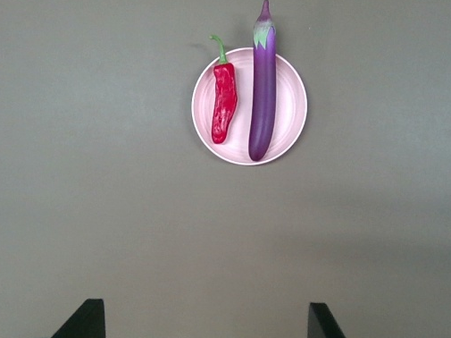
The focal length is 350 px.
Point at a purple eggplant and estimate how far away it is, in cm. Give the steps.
Position in the image: (264, 30)
Opposite edges: (260, 159), (267, 0)
Size in the image = √((267 − 260)² + (159 − 0)²) = 159 px
Actual size ≈ 25.5 cm
Distance = focal length × actual size / size in the image = 350 × 25.5 / 159 = 56.1 cm
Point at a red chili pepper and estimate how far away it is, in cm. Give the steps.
Position in the image: (224, 73)
Opposite edges: (223, 47), (225, 139)
Size in the image = √((225 − 223)² + (139 − 47)²) = 92 px
Actual size ≈ 15.3 cm
Distance = focal length × actual size / size in the image = 350 × 15.3 / 92 = 58.2 cm
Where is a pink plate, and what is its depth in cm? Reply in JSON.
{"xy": [292, 98], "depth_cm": 60.5}
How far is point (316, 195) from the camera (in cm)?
63.4
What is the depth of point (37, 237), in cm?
67.7
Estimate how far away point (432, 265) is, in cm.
63.8
